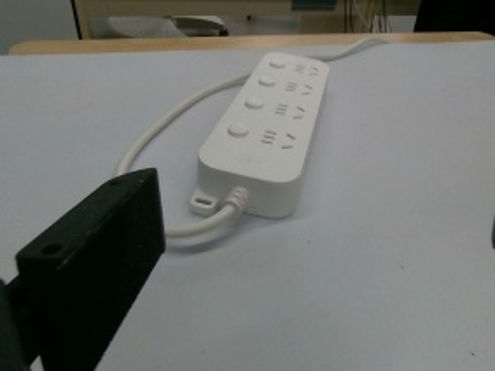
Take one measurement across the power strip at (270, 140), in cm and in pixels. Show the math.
Actual size ≈ 6.7 cm
Endpoints: (216, 127), (308, 149)
Apparent size = √((308 - 216)² + (149 - 127)²) = 95 px
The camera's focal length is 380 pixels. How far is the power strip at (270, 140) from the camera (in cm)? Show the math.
Depth = focal length × actual size / apparent size = 380 × 6.7 / 95 = 26.8 cm
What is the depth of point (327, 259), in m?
0.231
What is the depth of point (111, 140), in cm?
29.2
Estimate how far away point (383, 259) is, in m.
0.235
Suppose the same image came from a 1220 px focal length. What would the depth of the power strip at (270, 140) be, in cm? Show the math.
Depth = focal length × actual size / apparent size = 1220 × 6.7 / 95 = 86.0 cm
